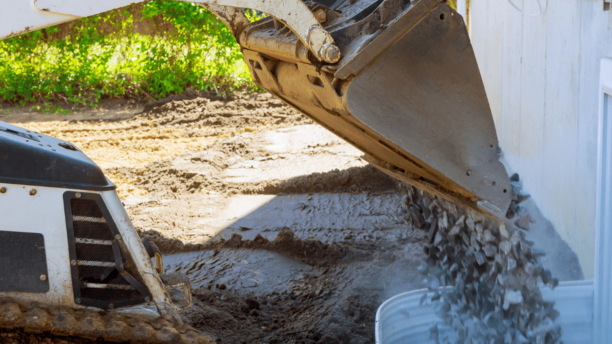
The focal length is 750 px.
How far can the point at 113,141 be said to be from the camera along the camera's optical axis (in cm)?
1121

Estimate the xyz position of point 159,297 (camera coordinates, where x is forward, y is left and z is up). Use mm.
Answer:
(3453, 655, -562)

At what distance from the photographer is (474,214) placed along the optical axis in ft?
12.8

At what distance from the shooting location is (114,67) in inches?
556

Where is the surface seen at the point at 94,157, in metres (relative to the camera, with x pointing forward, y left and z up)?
(10.53, 2.87, 0.20)

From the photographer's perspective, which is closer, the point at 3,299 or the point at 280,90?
the point at 3,299

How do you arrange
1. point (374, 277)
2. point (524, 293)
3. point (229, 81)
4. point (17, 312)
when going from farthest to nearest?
1. point (229, 81)
2. point (374, 277)
3. point (524, 293)
4. point (17, 312)

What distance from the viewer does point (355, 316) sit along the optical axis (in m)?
5.10

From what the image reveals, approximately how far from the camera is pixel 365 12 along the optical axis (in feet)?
11.7

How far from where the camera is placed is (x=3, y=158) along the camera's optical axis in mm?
3203

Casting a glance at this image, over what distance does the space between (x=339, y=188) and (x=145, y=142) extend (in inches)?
154

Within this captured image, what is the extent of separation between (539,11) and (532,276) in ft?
9.44

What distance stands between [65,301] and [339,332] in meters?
2.04

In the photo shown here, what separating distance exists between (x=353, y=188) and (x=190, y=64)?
649 cm

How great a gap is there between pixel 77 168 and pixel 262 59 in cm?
129

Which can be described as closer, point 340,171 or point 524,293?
point 524,293

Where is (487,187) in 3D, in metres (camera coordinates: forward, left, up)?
(3.51, -0.86, -0.07)

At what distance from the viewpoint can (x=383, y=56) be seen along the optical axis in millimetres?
3298

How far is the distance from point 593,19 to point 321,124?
1786mm

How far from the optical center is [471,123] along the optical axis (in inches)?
136

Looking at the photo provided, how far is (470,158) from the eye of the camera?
3.47m

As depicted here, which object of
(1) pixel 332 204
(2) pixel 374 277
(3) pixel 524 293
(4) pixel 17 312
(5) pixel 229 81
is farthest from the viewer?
(5) pixel 229 81

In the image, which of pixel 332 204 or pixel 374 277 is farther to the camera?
pixel 332 204
